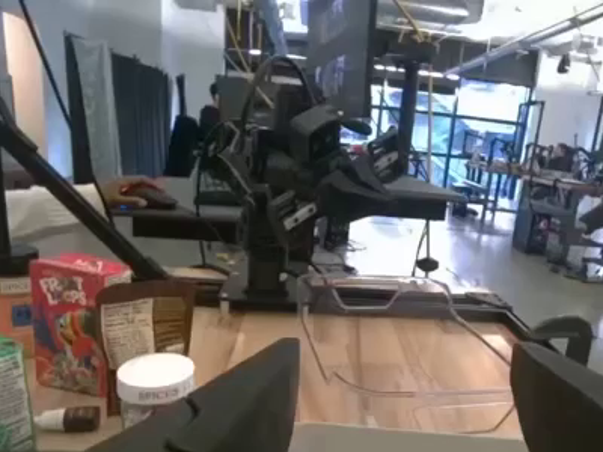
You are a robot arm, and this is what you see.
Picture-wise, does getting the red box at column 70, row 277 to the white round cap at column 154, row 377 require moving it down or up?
Down.
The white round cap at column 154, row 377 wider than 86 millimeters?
No.
